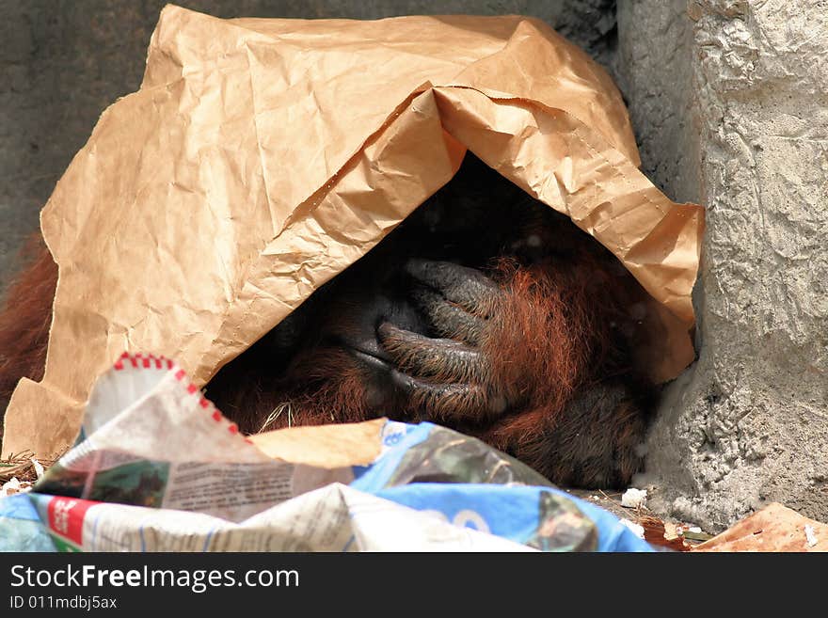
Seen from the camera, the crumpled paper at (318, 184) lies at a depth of 156.1 centimeters.
